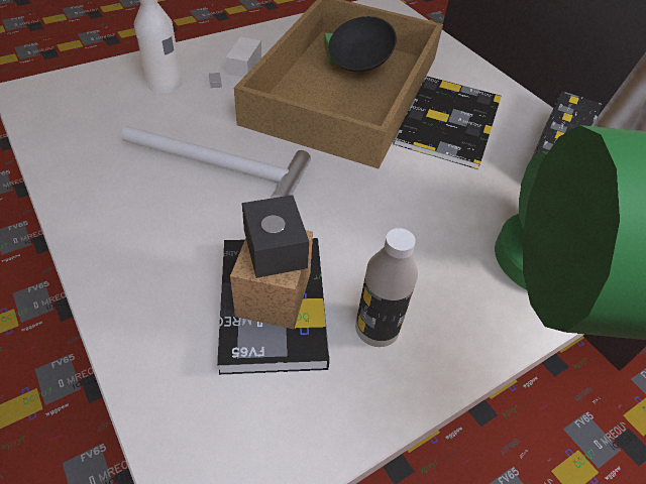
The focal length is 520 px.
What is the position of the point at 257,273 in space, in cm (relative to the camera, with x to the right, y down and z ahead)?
(-7.0, 3.4, 56.2)

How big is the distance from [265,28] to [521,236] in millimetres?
726

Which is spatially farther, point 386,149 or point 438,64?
point 438,64

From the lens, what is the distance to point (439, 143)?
89.1 centimetres

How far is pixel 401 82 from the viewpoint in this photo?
102.3cm

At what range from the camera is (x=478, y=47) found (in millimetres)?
1392

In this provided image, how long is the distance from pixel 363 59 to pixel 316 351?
25.01 inches

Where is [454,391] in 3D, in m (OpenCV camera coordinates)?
(0.154, 0.175, 0.611)

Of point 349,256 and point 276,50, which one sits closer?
point 349,256

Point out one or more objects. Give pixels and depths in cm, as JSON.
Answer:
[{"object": "bowl", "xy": [362, 43], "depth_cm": 103.2}, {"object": "block", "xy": [243, 56], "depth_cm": 98.6}, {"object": "hammer", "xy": [225, 160], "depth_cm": 81.6}, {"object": "coin", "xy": [273, 224], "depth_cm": 55.4}]

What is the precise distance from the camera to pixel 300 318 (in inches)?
25.05

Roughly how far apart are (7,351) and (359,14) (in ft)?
3.84

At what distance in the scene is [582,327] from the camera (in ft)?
0.81

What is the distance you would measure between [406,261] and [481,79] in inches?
26.05

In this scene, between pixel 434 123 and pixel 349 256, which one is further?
pixel 434 123

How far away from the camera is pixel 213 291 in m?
0.68

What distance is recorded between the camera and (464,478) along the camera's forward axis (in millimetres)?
1188

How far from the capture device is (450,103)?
97.1cm
